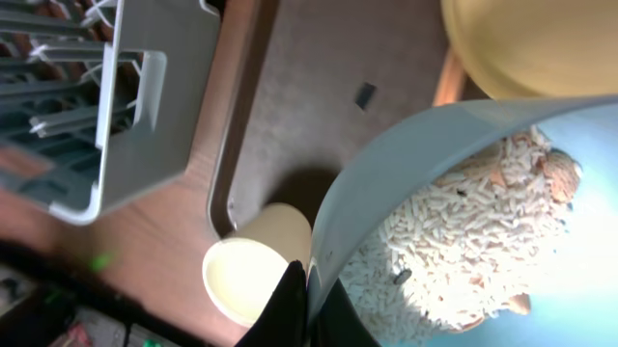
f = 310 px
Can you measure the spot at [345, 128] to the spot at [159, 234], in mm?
around 236 mm
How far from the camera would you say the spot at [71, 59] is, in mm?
around 209 mm
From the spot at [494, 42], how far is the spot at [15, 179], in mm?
around 361 mm
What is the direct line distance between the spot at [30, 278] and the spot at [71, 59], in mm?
around 334 mm
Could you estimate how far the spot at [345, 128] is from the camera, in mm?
around 259 mm
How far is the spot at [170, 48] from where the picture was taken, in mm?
around 213 mm
